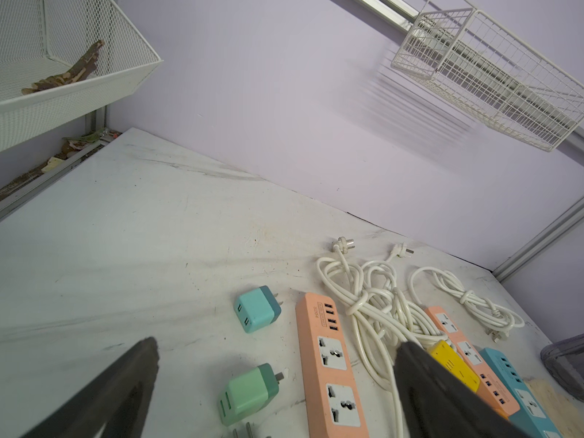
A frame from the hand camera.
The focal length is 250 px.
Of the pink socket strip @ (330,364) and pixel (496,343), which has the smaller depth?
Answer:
It's the pink socket strip @ (330,364).
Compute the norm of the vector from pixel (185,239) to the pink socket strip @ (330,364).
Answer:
Somewhere around 25.0 cm.
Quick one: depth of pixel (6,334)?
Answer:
It's 19.8 cm away.
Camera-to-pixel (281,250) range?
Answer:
Somewhere near 43.8 cm.
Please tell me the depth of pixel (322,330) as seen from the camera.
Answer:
Roughly 31.5 cm from the viewpoint.
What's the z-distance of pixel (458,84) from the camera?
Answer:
Roughly 51.0 cm from the viewpoint.
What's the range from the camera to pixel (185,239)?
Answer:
36.0 cm from the camera.
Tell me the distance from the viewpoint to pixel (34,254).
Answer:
The camera is 25.2 cm from pixel (34,254).
